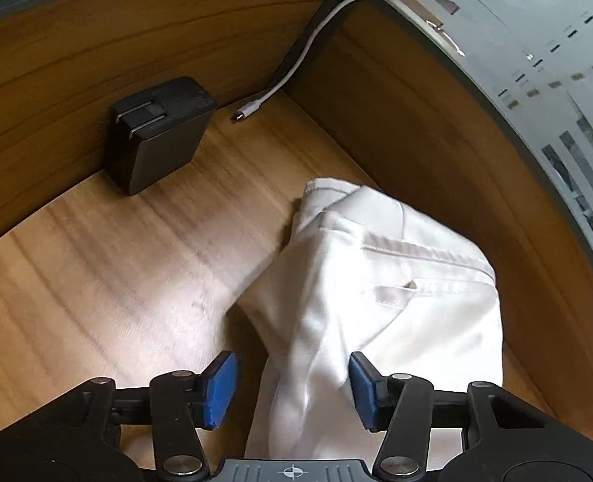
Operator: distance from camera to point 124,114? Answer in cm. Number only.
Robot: 17.5
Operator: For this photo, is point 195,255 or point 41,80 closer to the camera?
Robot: point 41,80
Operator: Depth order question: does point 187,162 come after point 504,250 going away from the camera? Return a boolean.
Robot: false
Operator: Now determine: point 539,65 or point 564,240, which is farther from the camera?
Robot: point 564,240
